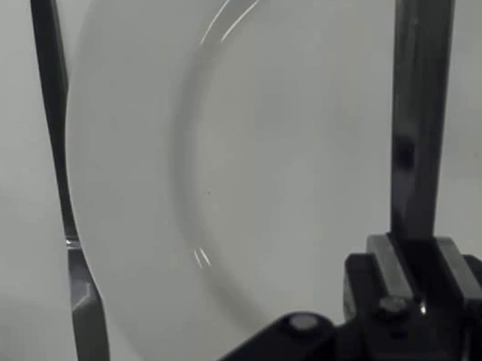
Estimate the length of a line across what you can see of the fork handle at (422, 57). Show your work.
True size ~ 1.4 cm
Endpoints: (394, 55), (449, 59)
Size in the image = sqrt((449 - 394)**2 + (59 - 55)**2) = 55 px
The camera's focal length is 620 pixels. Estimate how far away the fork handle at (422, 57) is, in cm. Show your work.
Depth = focal length * true size / size in the image = 620 * 1.4 / 55 = 15.8 cm
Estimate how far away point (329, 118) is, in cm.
23.7
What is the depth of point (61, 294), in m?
0.293
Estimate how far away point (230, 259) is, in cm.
26.0
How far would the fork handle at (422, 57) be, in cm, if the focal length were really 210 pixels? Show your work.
Depth = focal length * true size / size in the image = 210 * 1.4 / 55 = 5.3 cm
